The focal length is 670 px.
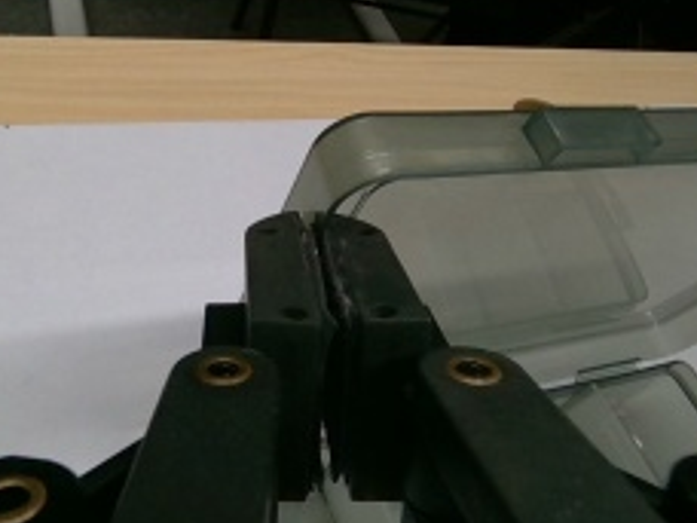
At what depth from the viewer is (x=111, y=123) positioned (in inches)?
12.47

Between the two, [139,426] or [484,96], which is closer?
[139,426]

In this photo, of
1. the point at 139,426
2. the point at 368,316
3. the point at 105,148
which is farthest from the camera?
the point at 105,148

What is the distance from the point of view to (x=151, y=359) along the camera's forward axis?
0.806ft

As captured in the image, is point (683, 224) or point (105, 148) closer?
point (683, 224)

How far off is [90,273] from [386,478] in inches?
8.15

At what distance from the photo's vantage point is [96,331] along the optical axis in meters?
0.24

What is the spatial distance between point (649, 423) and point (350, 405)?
21.6 cm

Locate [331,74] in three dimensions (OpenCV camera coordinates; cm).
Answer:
(-1.2, -12.1, 43.5)

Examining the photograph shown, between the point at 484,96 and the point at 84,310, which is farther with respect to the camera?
the point at 484,96

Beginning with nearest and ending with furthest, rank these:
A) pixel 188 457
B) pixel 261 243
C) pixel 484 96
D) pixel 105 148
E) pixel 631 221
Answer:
pixel 188 457, pixel 261 243, pixel 631 221, pixel 105 148, pixel 484 96

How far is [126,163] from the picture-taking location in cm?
30.4

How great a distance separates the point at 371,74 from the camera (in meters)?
0.45

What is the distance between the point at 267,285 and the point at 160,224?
0.21 meters

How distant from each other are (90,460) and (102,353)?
4.2cm

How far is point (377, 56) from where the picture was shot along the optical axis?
464 millimetres

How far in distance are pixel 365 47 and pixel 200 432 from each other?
1.432ft

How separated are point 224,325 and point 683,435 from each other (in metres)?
0.23

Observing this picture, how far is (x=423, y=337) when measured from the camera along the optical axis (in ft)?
0.27

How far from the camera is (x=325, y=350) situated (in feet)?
0.28

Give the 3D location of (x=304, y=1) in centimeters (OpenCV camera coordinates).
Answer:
(-11.3, -64.3, 164.9)

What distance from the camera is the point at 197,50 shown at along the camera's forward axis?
0.41 meters

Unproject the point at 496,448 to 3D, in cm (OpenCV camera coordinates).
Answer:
(1.4, 1.8, 6.5)
